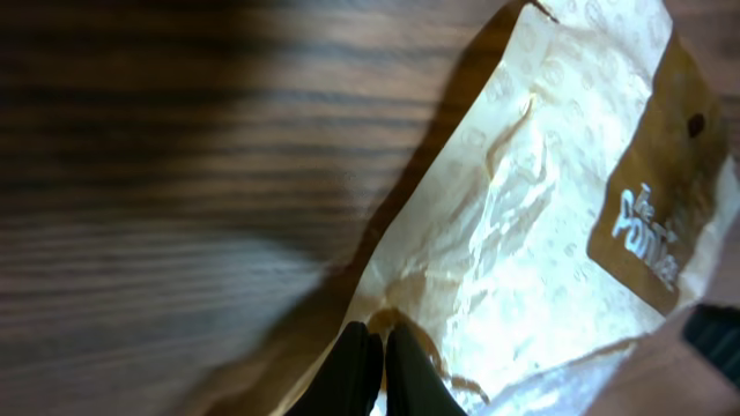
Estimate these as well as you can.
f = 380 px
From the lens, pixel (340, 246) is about 102 mm away.
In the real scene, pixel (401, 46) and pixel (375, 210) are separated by 41 mm, point to point.
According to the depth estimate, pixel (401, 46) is 79 mm from the camera.
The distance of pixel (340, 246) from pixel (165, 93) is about 55 mm.
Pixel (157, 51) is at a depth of 66 mm.
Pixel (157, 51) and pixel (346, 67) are 35 mm apart.
